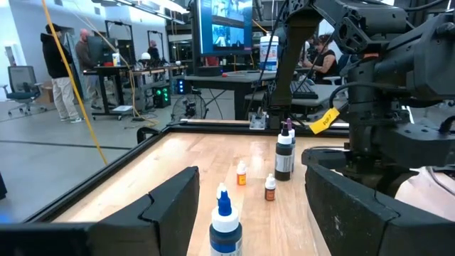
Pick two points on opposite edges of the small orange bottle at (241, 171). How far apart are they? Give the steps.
True span ~ 4.9 cm
Endpoints: (241, 161), (241, 185)
Span in the image = 185 - 161 = 24 px
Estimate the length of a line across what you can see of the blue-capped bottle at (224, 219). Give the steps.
True span ~ 2.7 cm
Endpoints: (212, 219), (238, 219)
Span in the image = 238 - 212 = 26 px
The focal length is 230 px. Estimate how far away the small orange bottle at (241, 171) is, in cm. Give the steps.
Distance = focal length * true span / span in the image = 230 * 4.9 / 24 = 47.0 cm
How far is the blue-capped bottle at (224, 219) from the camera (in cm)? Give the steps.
Distance = focal length * true span / span in the image = 230 * 2.7 / 26 = 23.9 cm
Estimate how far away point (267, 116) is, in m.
0.757
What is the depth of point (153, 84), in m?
4.401
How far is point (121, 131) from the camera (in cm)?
330.7
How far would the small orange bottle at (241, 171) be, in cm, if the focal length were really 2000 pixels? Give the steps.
Distance = focal length * true span / span in the image = 2000 * 4.9 / 24 = 408.3 cm
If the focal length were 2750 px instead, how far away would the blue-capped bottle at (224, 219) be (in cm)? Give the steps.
Distance = focal length * true span / span in the image = 2750 * 2.7 / 26 = 285.6 cm
